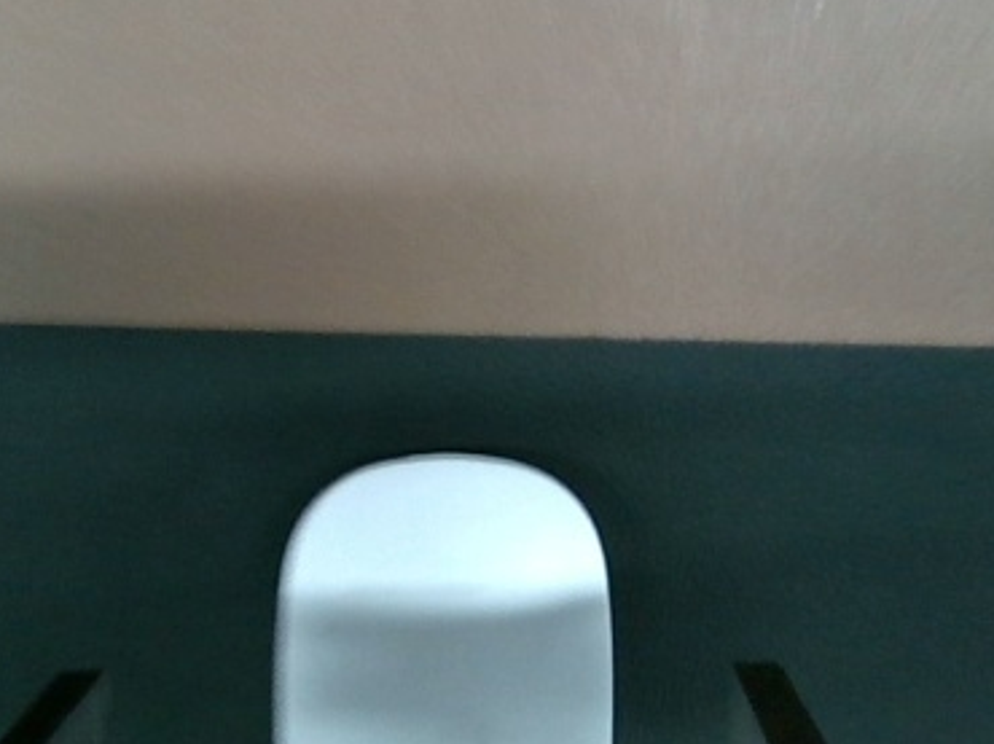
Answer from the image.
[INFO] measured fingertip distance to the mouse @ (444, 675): 0.017m.
